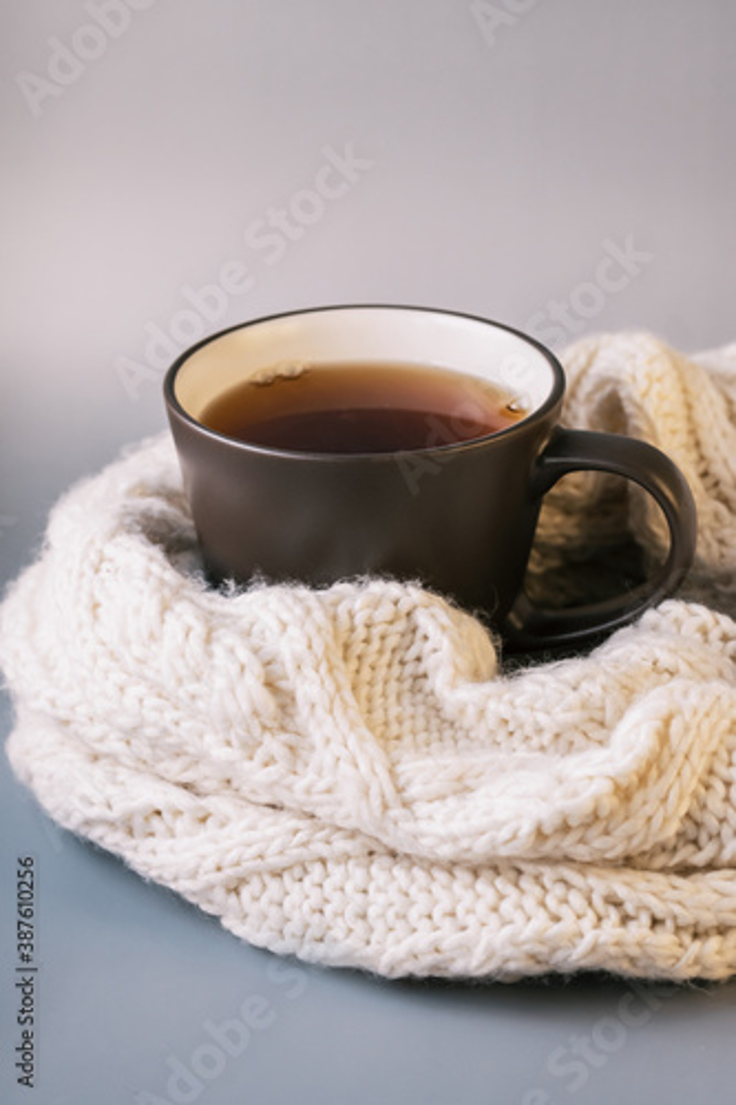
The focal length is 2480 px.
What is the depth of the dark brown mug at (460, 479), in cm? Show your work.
Edge pixels: (166, 412), (695, 525)
True size ≈ 12.9 cm
Size in the image = √((695 - 166)² + (525 - 412)²) = 541 px
Depth = focal length · true size / size in the image = 2480 · 12.9 / 541 = 59.1 cm
